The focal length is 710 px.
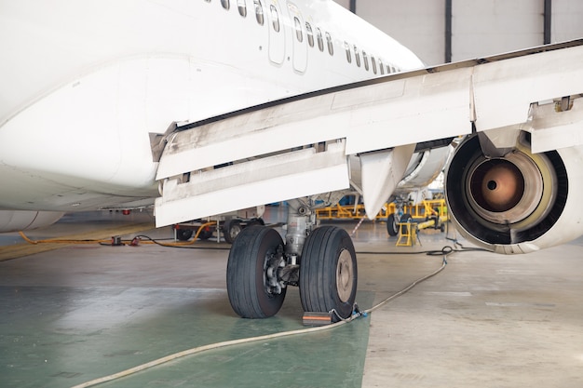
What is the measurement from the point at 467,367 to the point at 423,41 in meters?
23.2

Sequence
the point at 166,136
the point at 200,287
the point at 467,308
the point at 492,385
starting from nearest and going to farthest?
the point at 492,385 → the point at 166,136 → the point at 467,308 → the point at 200,287

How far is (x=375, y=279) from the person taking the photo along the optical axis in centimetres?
981

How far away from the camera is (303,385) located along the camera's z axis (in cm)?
461

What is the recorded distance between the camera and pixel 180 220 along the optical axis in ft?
17.4

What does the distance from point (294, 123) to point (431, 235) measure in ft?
44.8

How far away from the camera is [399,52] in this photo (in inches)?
496

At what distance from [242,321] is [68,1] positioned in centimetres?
339

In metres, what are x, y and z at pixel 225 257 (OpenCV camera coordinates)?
(-1.20, 1.16, 12.92)

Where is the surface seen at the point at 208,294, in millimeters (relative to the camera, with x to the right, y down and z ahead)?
(-1006, 1214, 8516)

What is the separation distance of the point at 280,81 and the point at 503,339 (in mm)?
3319

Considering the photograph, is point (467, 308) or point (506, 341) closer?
point (506, 341)

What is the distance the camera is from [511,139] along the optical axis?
5.67 meters

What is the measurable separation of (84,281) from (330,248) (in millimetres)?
4483

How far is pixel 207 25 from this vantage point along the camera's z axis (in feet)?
20.0

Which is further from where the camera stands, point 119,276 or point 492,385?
point 119,276

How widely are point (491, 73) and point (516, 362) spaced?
213 centimetres

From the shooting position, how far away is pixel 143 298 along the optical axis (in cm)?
823

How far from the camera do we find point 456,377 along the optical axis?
15.8 feet

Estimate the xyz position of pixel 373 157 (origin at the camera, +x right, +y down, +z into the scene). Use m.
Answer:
(0.61, -0.27, 5.25)

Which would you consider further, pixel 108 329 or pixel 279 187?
pixel 108 329

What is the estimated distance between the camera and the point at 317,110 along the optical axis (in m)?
5.16

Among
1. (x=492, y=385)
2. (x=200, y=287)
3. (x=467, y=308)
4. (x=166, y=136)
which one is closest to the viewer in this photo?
(x=492, y=385)
